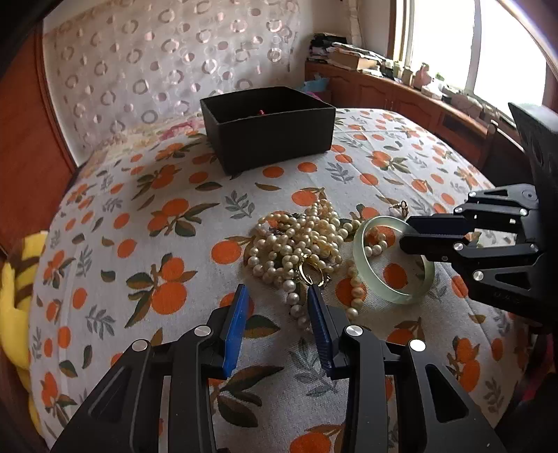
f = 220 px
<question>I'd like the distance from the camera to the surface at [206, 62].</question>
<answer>That's 1.339 m.</answer>
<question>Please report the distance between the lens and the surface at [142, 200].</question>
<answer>Around 0.189 m.</answer>
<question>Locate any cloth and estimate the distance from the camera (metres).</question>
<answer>[146, 244], 0.154 m</answer>
